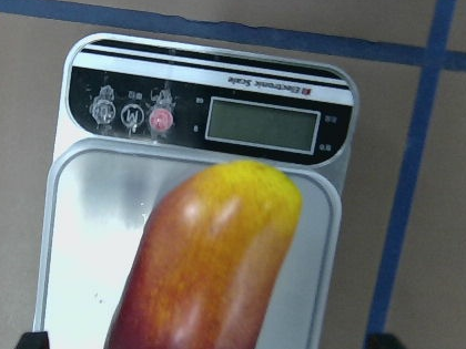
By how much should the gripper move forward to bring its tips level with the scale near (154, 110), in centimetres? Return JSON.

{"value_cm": 12.3}

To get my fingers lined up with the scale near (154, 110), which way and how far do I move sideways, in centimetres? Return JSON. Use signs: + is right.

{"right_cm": -1.7}

